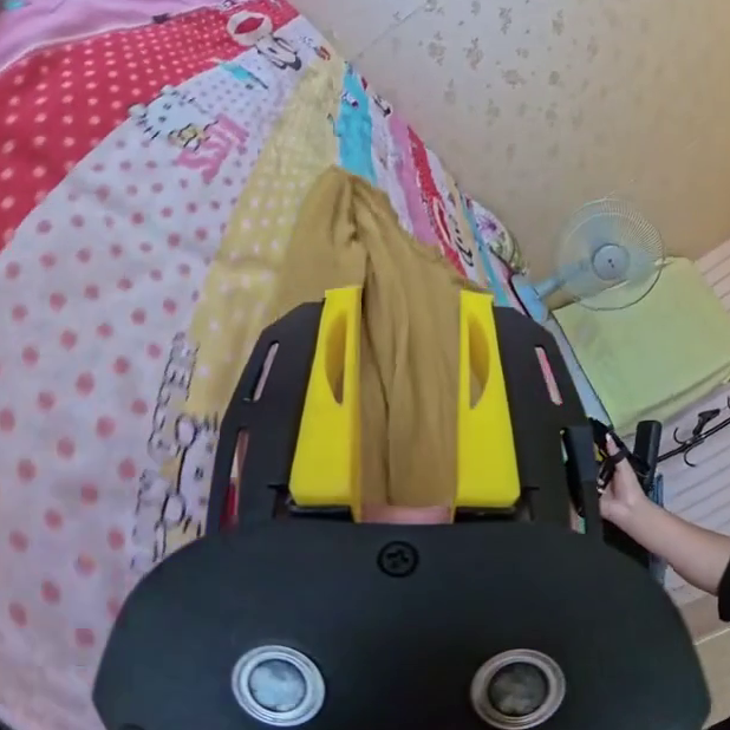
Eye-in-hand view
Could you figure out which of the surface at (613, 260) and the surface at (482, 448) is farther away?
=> the surface at (613, 260)
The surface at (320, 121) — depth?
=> about 14.2 in
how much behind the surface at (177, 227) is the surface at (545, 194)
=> about 32.8 in
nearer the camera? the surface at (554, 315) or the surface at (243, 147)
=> the surface at (243, 147)
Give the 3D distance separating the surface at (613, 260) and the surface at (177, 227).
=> about 41.2 in
